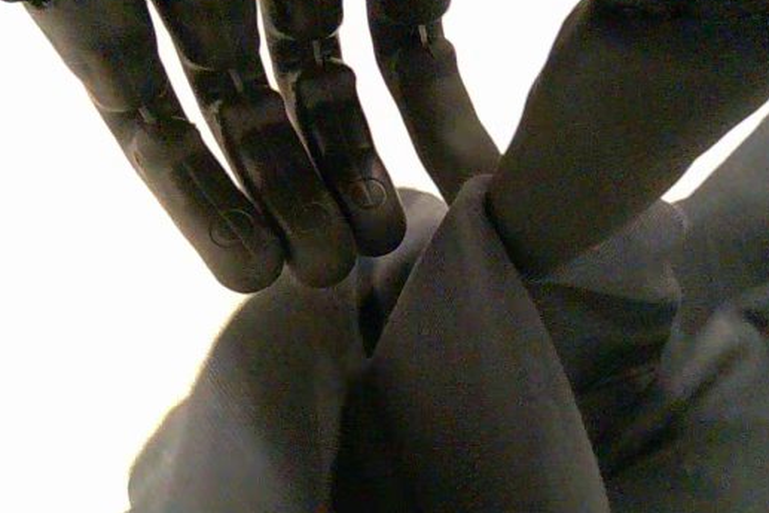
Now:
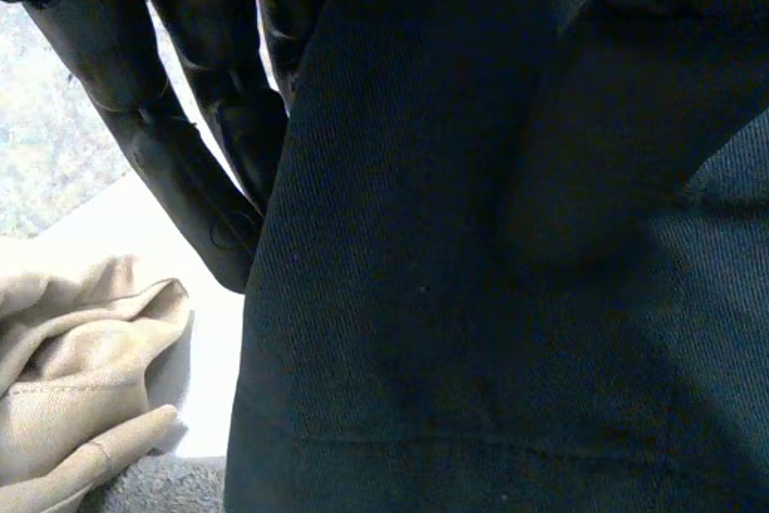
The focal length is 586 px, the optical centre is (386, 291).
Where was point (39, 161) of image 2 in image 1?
[146, 392]
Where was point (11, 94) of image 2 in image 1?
[119, 338]
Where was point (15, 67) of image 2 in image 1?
[122, 314]
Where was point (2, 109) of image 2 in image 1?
[112, 352]
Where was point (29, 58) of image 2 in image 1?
[133, 304]
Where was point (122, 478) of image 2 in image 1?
out of view
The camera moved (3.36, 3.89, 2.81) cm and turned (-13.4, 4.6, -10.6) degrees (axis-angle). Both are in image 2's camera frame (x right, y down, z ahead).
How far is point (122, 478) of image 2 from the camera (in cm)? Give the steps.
In image 1: out of view, so can't triangulate
Depth by eye ≈ 19.2 cm
